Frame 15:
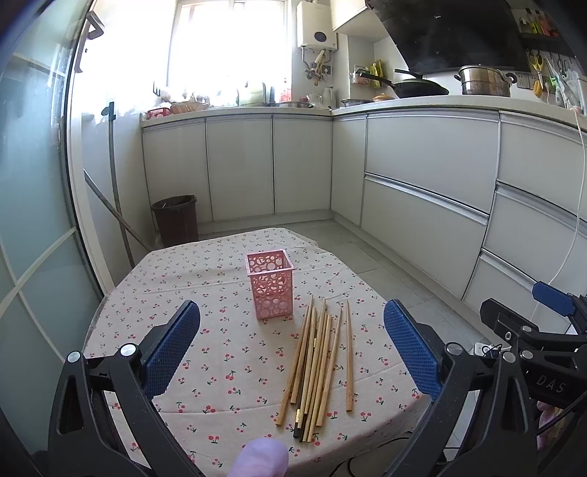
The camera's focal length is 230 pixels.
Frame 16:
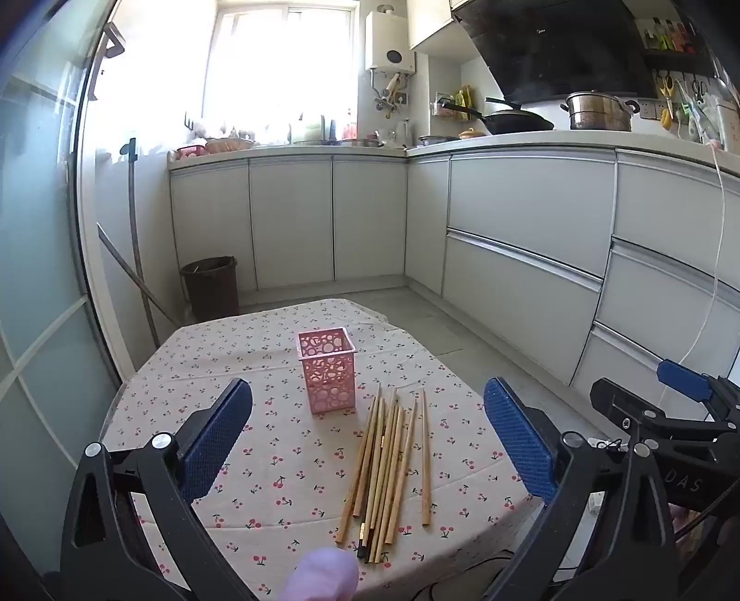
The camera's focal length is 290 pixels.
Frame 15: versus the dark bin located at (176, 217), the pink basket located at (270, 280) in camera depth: closer
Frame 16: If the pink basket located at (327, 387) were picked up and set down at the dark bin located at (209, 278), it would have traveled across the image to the left.
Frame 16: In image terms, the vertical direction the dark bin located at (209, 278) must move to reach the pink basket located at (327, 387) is down.
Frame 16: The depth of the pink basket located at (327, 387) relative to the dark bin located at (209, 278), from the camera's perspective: closer.
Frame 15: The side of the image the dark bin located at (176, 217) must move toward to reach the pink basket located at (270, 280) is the right.
